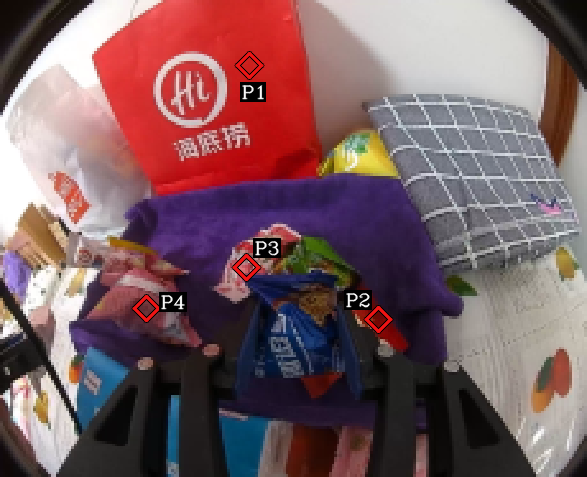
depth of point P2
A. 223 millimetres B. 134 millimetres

B. 134 millimetres

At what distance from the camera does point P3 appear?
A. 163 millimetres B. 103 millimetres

A. 163 millimetres

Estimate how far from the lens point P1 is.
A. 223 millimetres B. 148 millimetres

B. 148 millimetres

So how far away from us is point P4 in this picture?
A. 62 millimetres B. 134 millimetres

B. 134 millimetres

